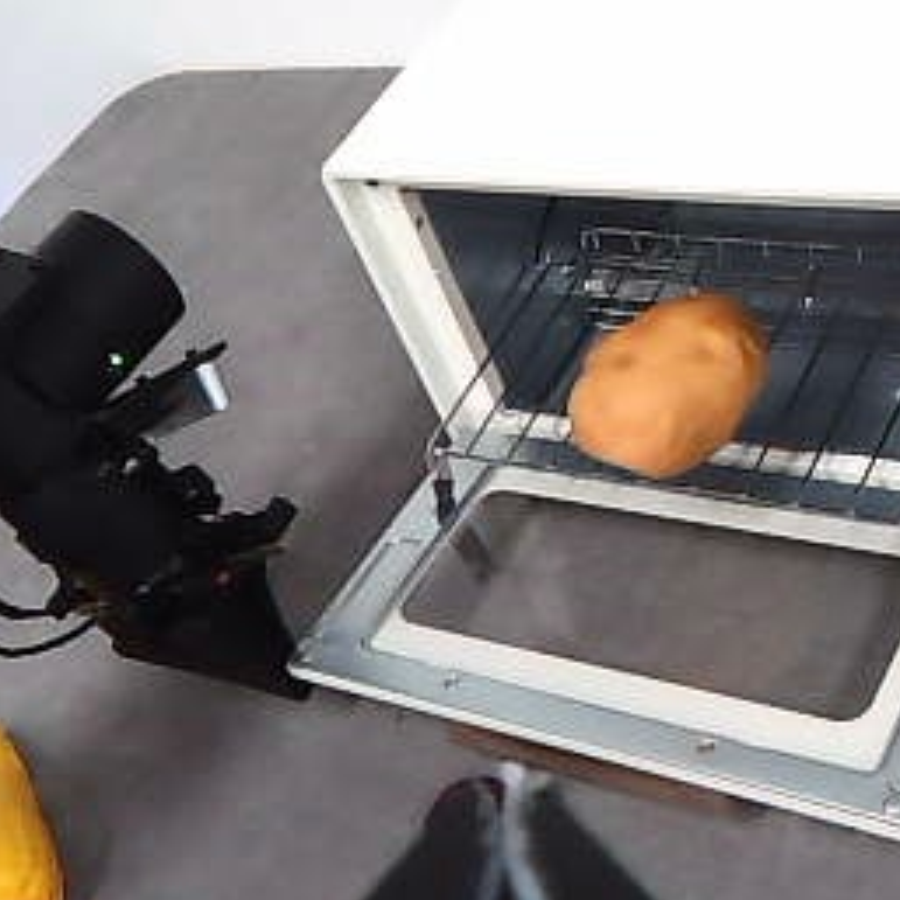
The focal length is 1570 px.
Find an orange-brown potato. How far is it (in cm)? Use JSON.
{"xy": [667, 390], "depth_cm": 61.7}
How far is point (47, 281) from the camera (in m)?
0.61
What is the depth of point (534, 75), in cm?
67.5
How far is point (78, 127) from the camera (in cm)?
133.5
